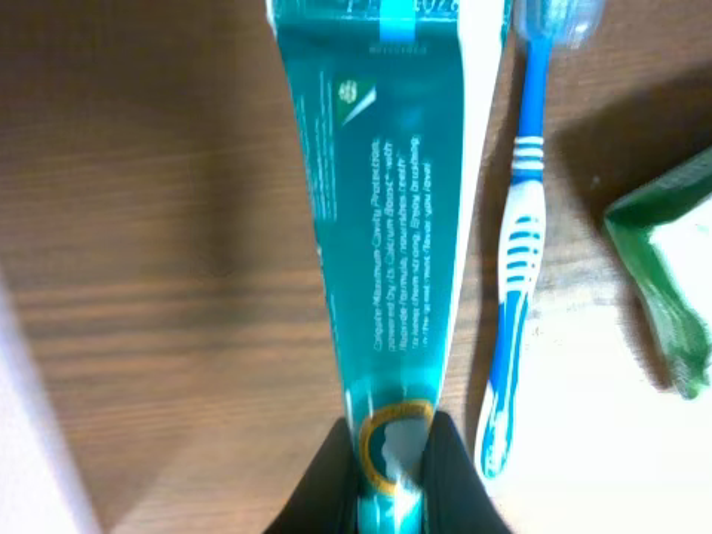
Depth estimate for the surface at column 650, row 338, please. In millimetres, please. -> Its depth is about 167 millimetres.
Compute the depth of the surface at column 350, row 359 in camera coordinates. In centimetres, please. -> Close to 7.3 centimetres.
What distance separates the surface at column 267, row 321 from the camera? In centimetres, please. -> Depth: 16.6 centimetres.
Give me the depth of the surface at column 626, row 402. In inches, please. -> Roughly 6.9 inches from the viewpoint.
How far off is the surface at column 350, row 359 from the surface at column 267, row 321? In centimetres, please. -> Roughly 9.7 centimetres in a straight line.
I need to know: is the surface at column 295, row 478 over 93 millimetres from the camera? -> Yes.
